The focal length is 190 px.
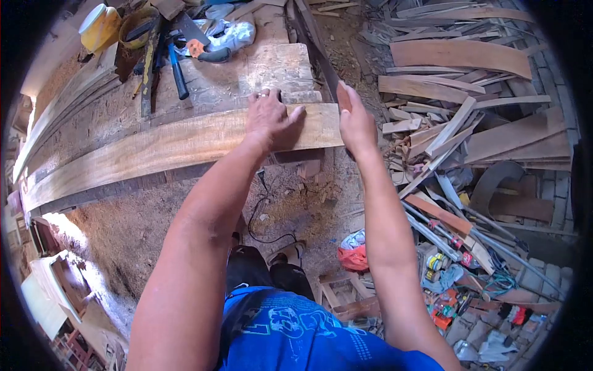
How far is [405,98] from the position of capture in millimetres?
1182

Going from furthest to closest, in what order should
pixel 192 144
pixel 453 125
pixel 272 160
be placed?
1. pixel 453 125
2. pixel 272 160
3. pixel 192 144

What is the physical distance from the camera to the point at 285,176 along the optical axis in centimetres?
119.5

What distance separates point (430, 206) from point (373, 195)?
42.18 inches

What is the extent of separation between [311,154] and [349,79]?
3.508 ft

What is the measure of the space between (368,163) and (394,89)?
1.205m

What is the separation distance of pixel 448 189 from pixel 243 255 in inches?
60.48

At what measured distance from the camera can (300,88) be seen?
45.6cm

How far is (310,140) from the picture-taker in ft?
1.467

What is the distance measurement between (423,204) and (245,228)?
4.083ft

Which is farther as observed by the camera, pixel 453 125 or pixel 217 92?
pixel 453 125

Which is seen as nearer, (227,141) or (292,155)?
(227,141)

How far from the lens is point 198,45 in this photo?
0.346m

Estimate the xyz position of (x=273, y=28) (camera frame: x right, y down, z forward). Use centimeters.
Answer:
(-6.8, -47.5, 41.2)

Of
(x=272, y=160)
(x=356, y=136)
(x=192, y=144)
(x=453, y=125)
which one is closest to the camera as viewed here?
(x=356, y=136)

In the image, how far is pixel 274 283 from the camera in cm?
62.2

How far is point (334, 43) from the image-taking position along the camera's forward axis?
44.41 inches

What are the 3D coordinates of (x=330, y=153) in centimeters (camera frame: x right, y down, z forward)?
(22.1, -22.3, 118.3)

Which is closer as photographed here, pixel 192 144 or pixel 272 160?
pixel 192 144

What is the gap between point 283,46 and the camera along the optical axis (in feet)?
1.398

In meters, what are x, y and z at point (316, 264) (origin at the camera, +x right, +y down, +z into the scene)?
(0.155, 0.568, 1.331)

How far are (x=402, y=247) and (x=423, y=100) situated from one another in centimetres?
140.0

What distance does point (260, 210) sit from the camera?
48.50 inches
